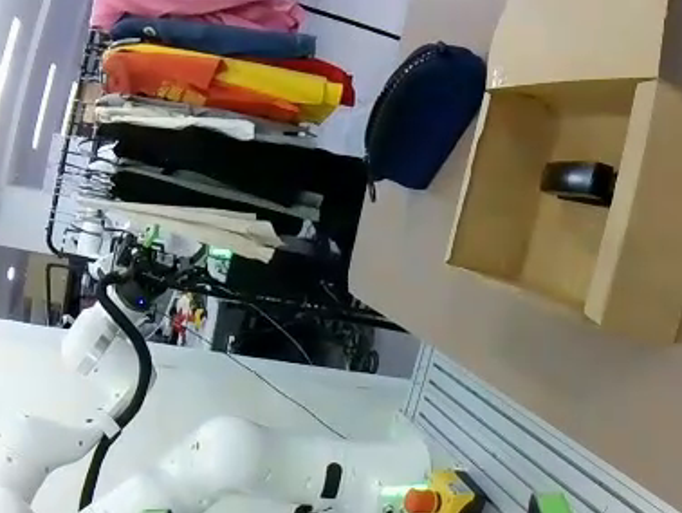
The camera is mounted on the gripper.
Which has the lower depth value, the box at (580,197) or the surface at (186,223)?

the box at (580,197)

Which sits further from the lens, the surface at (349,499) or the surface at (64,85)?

the surface at (64,85)

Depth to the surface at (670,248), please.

approx. 43.8 centimetres

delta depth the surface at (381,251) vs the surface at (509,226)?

approx. 36.3 centimetres

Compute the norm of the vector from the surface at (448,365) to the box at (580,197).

approx. 52.5 centimetres

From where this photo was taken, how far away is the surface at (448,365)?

approx. 103.2 centimetres

